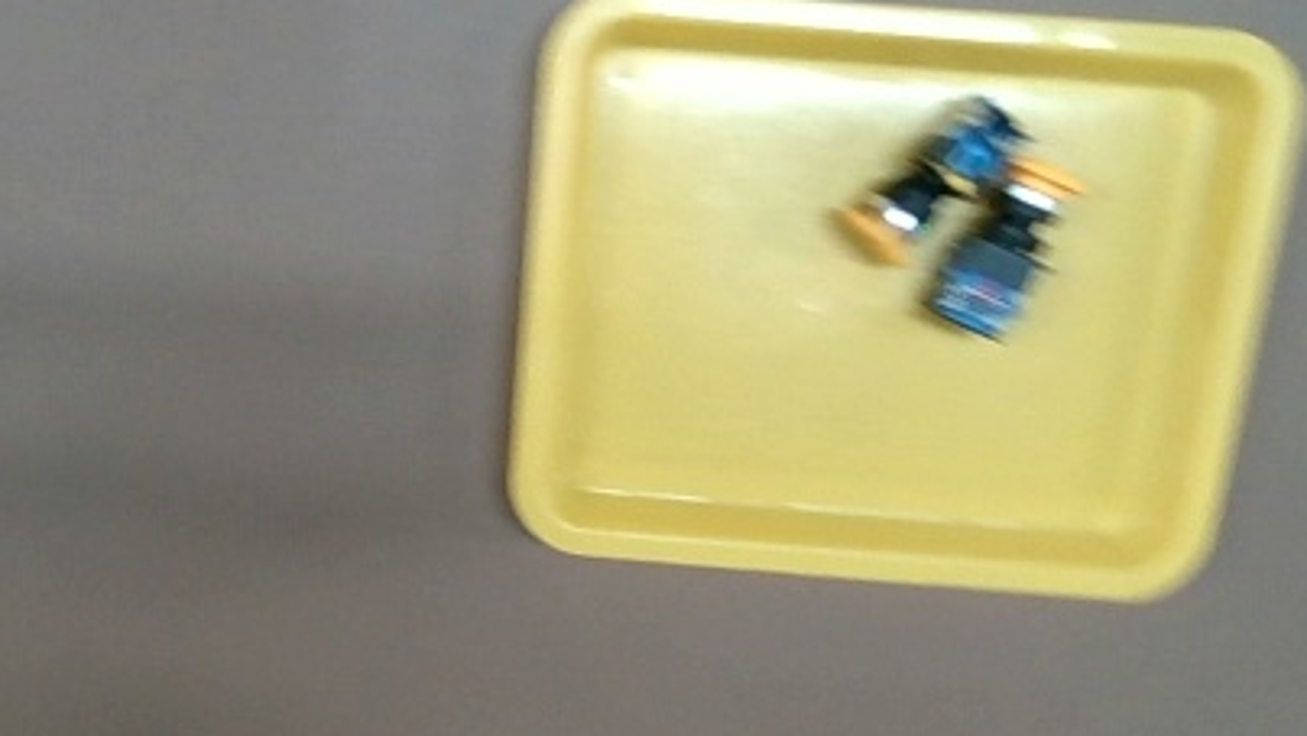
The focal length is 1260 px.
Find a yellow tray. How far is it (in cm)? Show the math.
Location: (741, 397)
Edge pixels: (525, 263), (1259, 321)
Span in the image = √((1259 - 525)² + (321 - 263)²) = 736 px
Real span ≈ 34.0 cm
Distance = focal length × real span / span in the image = 1260 × 34.0 / 736 = 58.2 cm
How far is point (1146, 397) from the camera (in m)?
0.606
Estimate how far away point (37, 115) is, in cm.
60.2
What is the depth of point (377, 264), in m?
0.610
